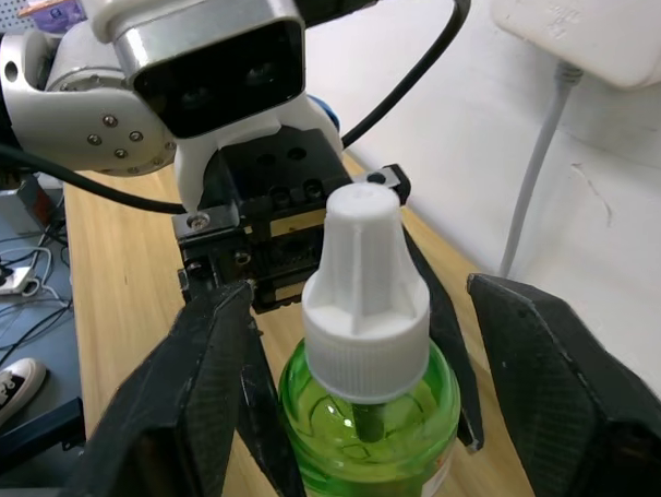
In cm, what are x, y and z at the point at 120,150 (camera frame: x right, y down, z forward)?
(-9.8, -4.6, 19.6)

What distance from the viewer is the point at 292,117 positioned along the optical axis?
0.15m

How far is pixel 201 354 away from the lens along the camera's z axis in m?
0.07

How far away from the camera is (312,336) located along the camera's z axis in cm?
8.5

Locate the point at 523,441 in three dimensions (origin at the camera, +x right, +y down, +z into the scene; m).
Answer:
(0.035, 0.035, 0.078)

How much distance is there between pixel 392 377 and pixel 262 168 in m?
0.08

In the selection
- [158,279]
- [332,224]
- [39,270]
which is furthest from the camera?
[39,270]

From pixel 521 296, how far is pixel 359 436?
0.143ft

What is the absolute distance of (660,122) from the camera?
0.651 ft

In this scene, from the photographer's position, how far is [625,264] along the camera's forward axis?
24.5 centimetres

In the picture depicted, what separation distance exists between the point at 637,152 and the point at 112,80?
249 mm

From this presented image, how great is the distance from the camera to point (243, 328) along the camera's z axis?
91 millimetres

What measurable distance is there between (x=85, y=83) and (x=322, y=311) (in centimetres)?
15.9

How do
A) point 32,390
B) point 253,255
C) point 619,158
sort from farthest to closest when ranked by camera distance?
1. point 32,390
2. point 619,158
3. point 253,255

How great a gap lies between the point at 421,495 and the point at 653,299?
8.44 inches

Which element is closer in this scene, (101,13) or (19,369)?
(101,13)

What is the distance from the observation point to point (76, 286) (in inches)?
13.47

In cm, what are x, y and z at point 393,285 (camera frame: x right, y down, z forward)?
(1.1, 0.7, 7.8)

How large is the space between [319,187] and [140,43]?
64 mm

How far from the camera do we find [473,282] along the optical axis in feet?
0.33

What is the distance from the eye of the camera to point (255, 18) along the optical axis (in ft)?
0.29

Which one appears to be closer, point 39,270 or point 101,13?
point 101,13
